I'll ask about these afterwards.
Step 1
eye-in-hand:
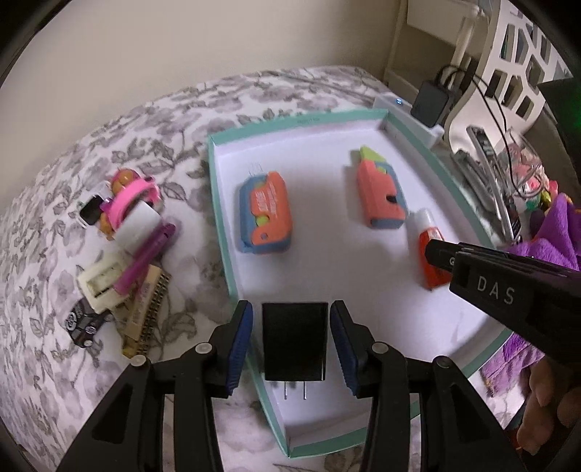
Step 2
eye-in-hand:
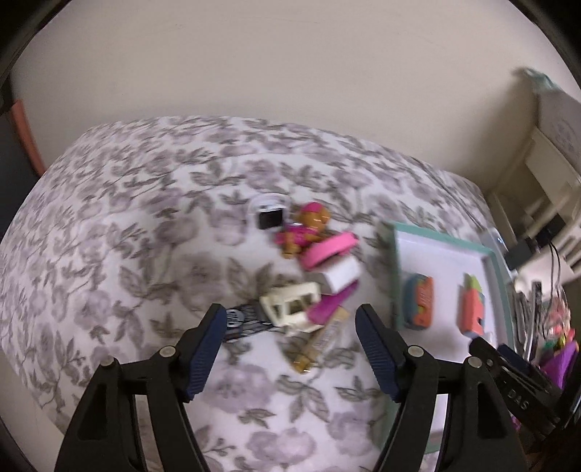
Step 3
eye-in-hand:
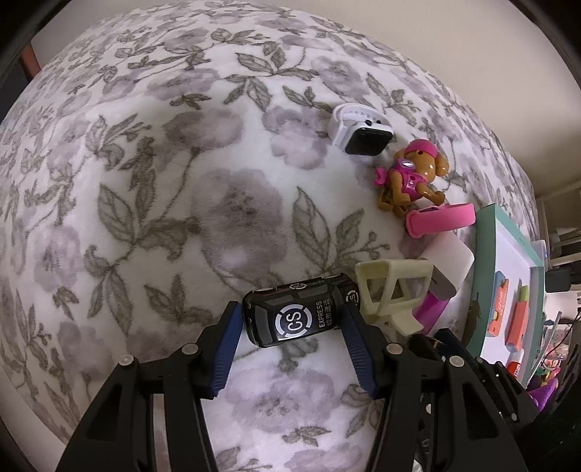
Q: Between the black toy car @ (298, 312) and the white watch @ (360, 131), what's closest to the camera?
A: Looks like the black toy car.
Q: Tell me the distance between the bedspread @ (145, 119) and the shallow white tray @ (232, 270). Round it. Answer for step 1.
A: That's roughly 14 in.
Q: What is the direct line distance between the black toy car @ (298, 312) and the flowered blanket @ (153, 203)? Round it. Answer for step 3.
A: About 5 in, straight-line.
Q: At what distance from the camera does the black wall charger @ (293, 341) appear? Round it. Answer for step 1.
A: That's 5 in.
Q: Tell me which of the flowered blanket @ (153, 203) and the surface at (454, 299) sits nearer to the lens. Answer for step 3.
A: I'd say the flowered blanket @ (153, 203).
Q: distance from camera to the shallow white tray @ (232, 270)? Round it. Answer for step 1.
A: 6 in or so.
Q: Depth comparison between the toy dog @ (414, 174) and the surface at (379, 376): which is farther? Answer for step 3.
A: I'd go with the toy dog @ (414, 174).
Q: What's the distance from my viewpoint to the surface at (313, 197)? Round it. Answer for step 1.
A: Roughly 8 in from the viewpoint.
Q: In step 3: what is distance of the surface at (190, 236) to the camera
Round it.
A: Approximately 5 in.
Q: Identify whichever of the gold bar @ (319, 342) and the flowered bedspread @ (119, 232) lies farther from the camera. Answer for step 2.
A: It would be the flowered bedspread.
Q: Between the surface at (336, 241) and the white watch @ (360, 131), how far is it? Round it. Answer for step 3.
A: Approximately 3 in.
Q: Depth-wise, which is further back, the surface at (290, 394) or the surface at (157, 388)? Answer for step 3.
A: The farther one is the surface at (290, 394).
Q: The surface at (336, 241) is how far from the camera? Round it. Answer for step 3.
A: Somewhere near 6 in.
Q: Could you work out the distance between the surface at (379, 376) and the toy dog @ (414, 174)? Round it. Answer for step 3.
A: About 6 in.
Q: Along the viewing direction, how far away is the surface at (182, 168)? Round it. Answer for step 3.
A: Around 5 in.
